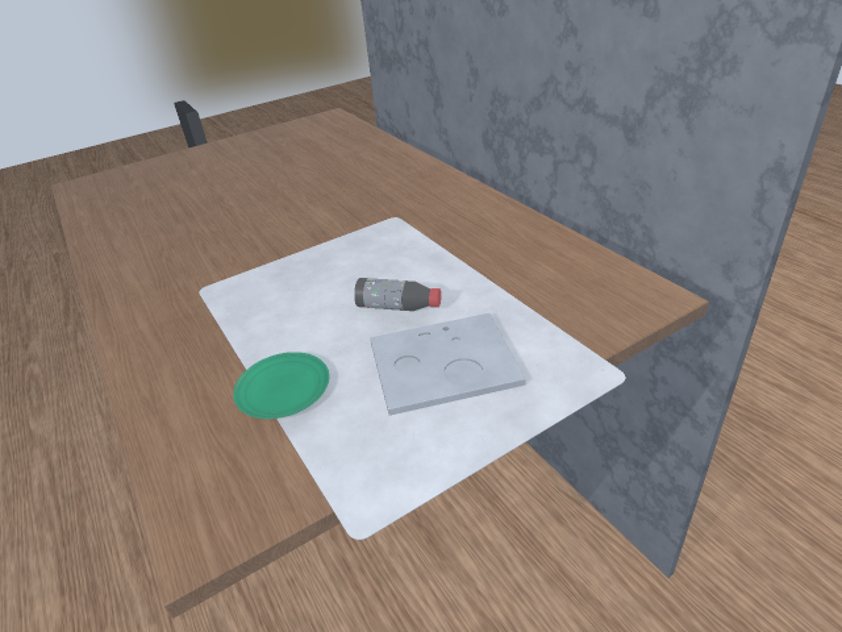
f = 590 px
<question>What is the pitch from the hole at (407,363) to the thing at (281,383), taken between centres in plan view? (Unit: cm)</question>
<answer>18</answer>
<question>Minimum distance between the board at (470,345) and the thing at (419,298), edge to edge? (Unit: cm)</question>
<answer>3</answer>
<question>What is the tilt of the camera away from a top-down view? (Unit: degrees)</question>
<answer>53</answer>
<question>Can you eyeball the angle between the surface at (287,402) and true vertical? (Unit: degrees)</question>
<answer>88</answer>
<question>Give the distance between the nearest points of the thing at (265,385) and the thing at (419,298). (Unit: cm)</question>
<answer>12</answer>
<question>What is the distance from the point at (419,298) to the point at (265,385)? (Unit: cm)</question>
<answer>26</answer>
